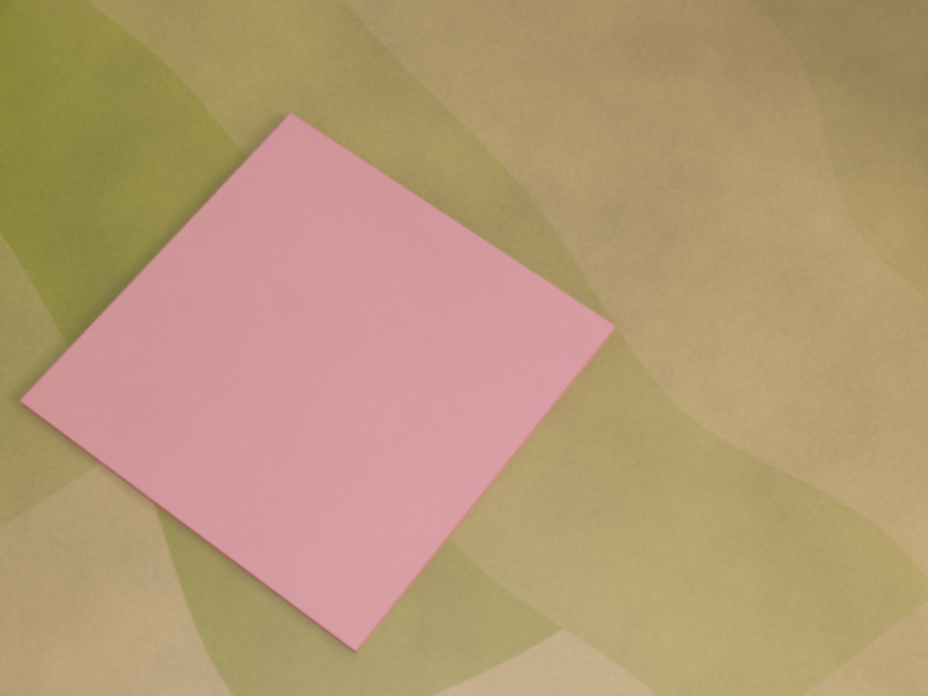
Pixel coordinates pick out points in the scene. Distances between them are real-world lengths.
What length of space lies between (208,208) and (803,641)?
0.143 m

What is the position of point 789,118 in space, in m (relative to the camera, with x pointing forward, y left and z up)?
(0.375, -0.067, 0.047)

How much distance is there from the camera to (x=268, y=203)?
14.29 inches

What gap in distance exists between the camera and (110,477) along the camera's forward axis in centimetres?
33.9

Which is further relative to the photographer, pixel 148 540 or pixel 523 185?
pixel 523 185

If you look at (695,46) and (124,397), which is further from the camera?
(695,46)

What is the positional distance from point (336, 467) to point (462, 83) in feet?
0.297

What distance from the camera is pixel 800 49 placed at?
1.256ft

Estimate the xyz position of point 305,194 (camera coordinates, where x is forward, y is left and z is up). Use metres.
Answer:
(0.364, 0.032, 0.031)

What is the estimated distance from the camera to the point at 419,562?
1.083 ft

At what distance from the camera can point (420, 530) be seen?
33.3 centimetres

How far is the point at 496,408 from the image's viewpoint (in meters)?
0.344

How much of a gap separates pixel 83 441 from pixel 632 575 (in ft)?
0.345

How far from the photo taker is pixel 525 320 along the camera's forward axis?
35.2 centimetres

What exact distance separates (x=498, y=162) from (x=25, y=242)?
0.096 meters

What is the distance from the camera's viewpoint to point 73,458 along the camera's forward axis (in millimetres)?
341

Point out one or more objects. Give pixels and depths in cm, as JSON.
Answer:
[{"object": "tile", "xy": [320, 377], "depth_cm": 34.6}]
